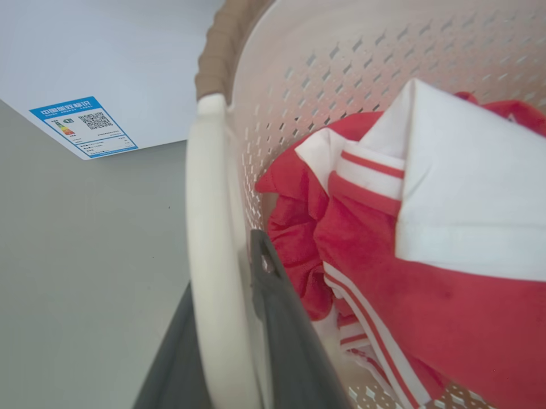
| depth separation the point at x=443, y=34 to the point at x=132, y=194 (cm) | 21 |
| range delta the point at x=25, y=226 minus the point at x=6, y=343 (cm) | 5 |
| depth at the point at x=33, y=101 (cm) | 25 |
| the point at x=71, y=153 depth value (cm) | 39 |
| the point at x=377, y=43 depth value (cm) | 17 |
